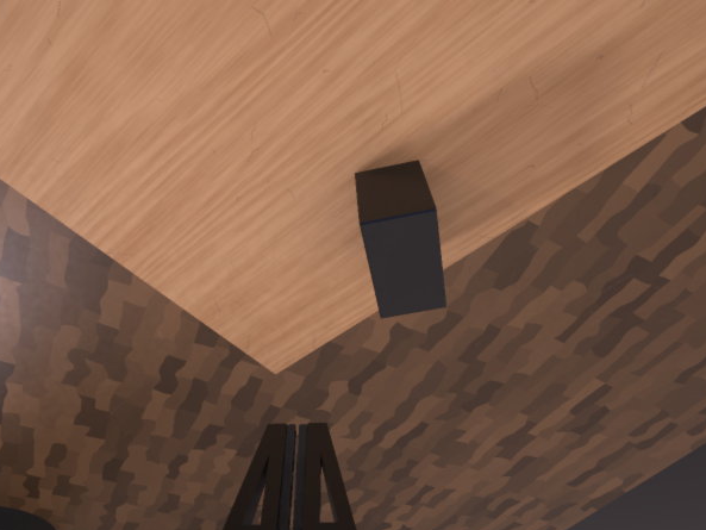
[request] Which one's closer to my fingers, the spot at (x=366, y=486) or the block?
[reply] block
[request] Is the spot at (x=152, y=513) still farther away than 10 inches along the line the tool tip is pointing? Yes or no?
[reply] no
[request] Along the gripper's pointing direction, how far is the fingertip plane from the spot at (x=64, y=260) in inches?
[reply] 5.9
